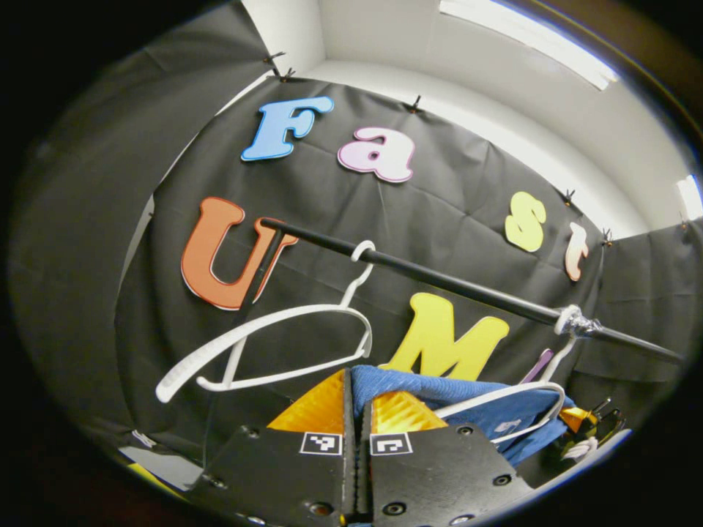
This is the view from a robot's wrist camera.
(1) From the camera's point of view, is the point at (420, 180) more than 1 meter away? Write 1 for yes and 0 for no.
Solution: 0
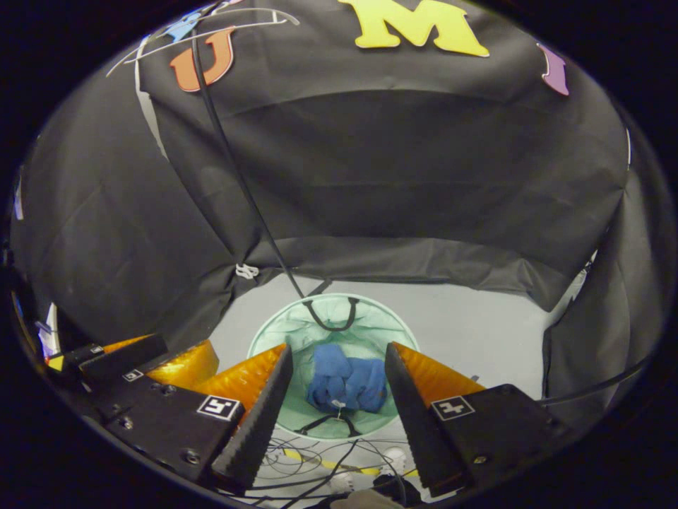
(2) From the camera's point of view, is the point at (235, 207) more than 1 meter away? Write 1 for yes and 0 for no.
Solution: 0
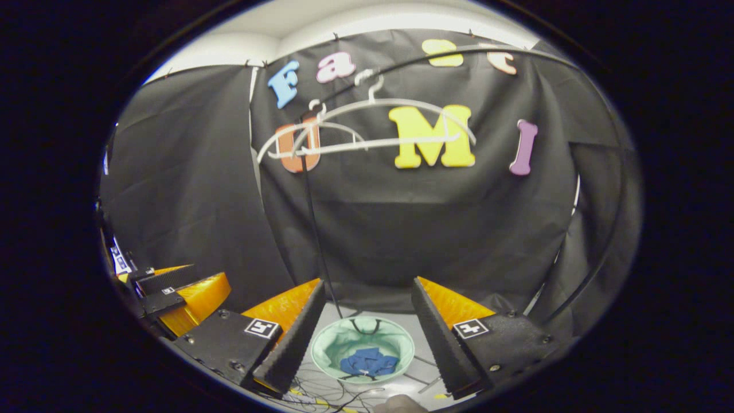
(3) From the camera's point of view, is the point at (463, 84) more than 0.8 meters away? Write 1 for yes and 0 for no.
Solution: 0
